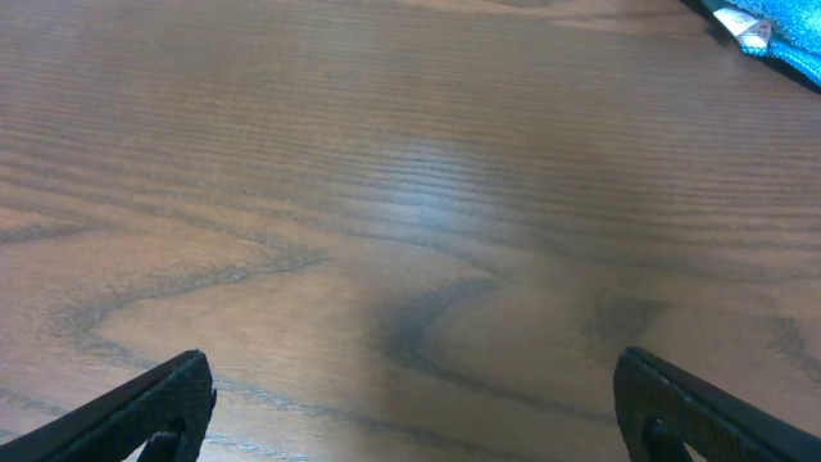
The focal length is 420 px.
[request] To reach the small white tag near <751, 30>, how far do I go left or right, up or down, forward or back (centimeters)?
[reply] Expressed in the hand's own frame, the displacement to the small white tag near <751, 30> is 20.5 centimeters right, 7.7 centimeters up and 20.4 centimeters forward.
